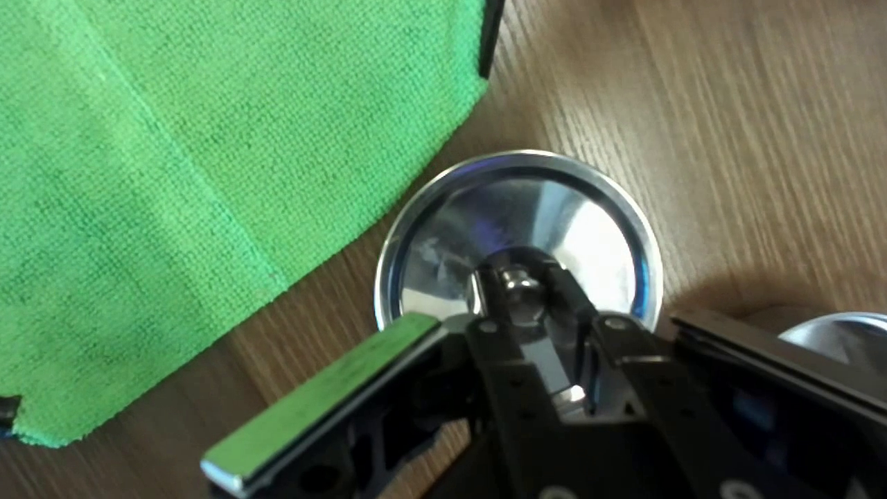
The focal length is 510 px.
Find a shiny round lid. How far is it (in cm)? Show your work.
Position in the image: (515, 198)
Opposite edges: (386, 238), (654, 240)
Size in the image = sqrt((654 - 386)**2 + (240 - 238)**2) = 268 px
Physical size ~ 9.5 cm
Depth = focal length * physical size / size in the image = 510 * 9.5 / 268 = 18.1 cm
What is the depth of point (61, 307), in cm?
17.2
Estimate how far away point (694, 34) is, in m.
0.182
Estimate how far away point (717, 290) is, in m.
0.198
